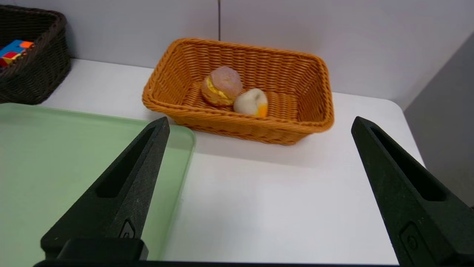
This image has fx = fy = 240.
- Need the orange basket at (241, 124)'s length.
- I'd guess 29.5 centimetres.
